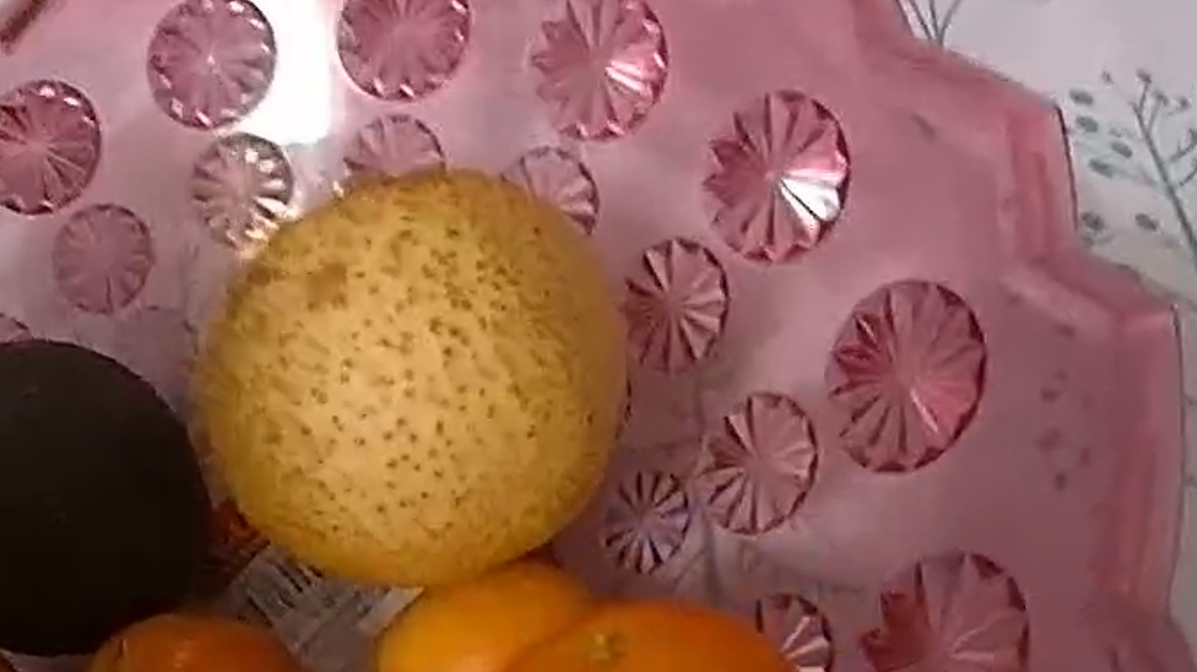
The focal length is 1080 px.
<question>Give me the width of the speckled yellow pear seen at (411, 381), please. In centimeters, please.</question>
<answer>I'd estimate 6.5 cm.</answer>
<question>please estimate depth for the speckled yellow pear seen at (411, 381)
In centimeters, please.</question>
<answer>It's 13.5 cm away.</answer>
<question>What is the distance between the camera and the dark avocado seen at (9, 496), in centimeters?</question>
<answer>I'd say 15.2 cm.</answer>
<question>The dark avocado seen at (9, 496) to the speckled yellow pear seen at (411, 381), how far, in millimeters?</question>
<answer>Roughly 75 mm in a straight line.</answer>
